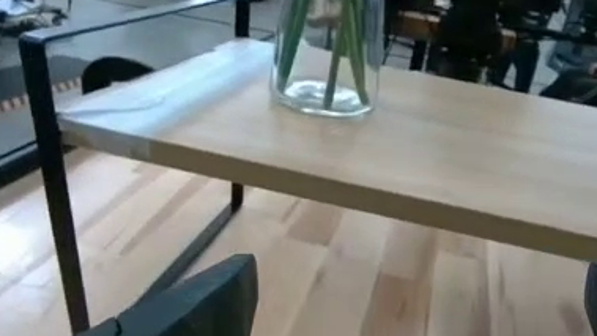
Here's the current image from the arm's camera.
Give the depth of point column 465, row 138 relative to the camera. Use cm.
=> 25.2 cm
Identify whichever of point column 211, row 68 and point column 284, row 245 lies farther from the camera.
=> point column 284, row 245
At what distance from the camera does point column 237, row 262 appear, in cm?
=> 10.1 cm
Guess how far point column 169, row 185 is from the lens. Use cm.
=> 48.6 cm
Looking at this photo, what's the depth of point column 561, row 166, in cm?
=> 22.9 cm
